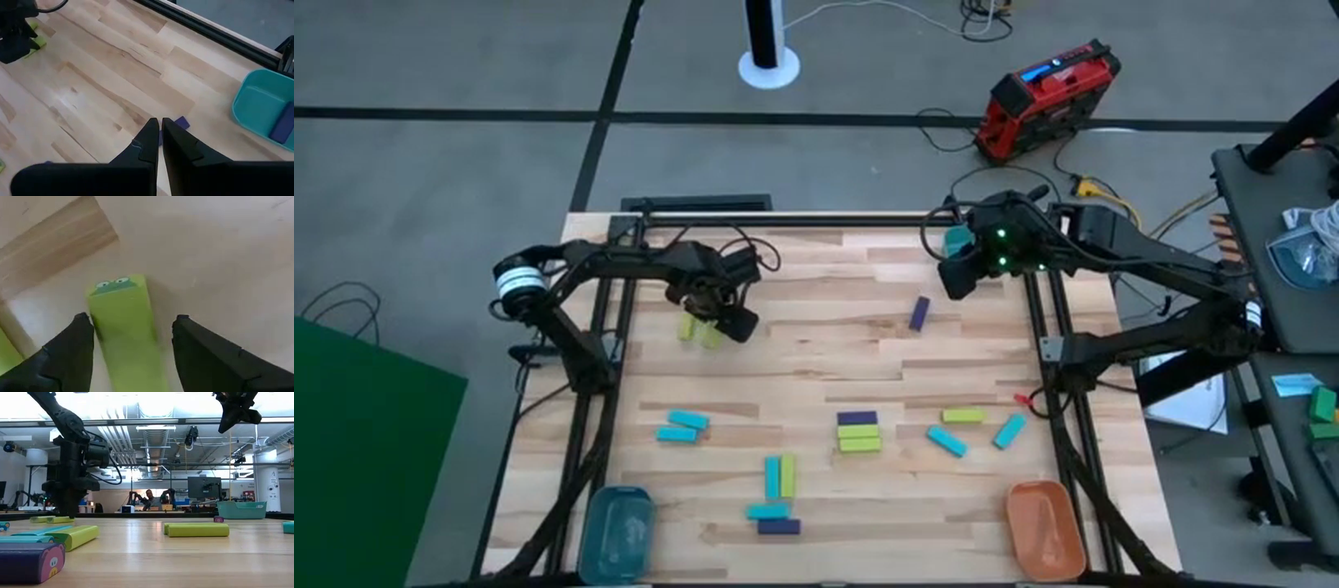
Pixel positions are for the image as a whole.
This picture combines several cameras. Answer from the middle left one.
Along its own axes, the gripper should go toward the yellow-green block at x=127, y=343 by 3 mm left and 6 mm down.
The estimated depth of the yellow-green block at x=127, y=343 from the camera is 109 mm.
